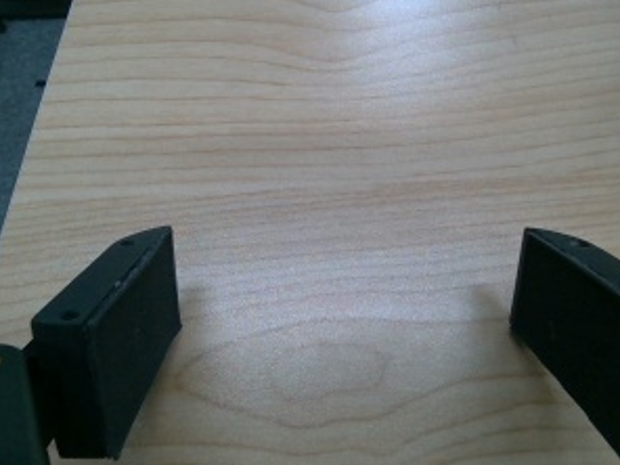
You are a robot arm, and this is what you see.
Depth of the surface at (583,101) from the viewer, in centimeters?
about 13.6 cm
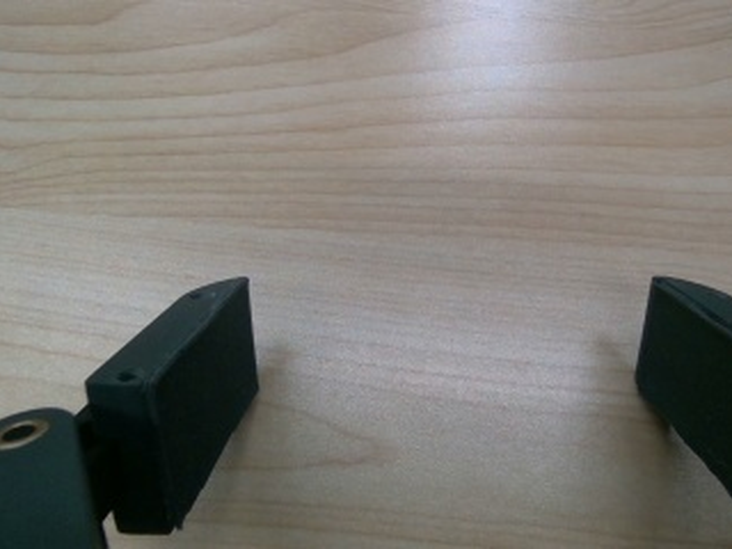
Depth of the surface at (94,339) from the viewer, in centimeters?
about 11.2 cm
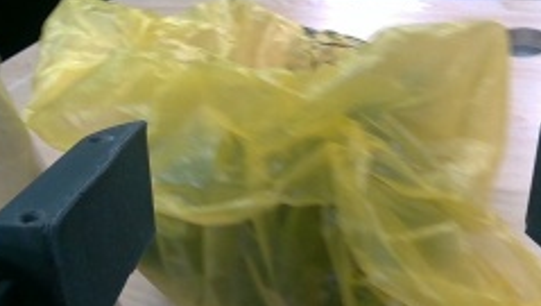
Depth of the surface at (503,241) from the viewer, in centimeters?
about 17.3 cm
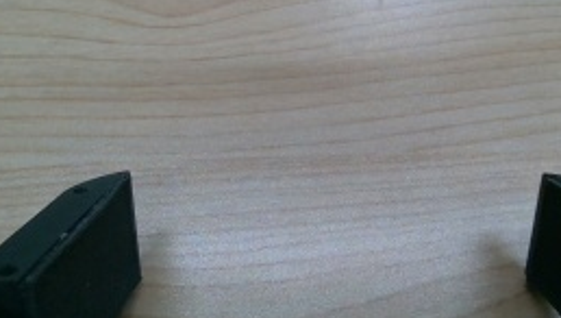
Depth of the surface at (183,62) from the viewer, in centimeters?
about 12.9 cm
